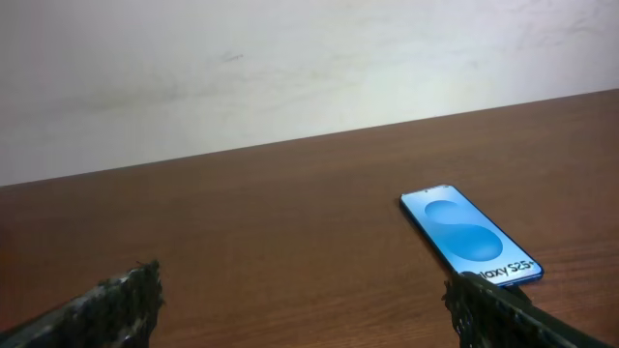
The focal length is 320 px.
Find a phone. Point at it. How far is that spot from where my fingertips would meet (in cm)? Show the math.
Where the fingertips would meet: pixel (307, 285), depth ≈ 9.5 cm
Phone: pixel (476, 247), depth ≈ 31.6 cm
Ahead = object depth - fingertip depth = 31.6 - 9.5 = 22.1 cm
Right of the fingertips ≈ 16.9 cm
Down from the fingertips ≈ 4.1 cm
Distance = sqrt(ahead^2 + right^2 + down^2) = sqrt(22.1^2 + 16.9^2 + 4.1^2) = 28.1 cm
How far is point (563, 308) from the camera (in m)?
0.258
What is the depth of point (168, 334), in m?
0.280
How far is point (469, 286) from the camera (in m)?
0.088
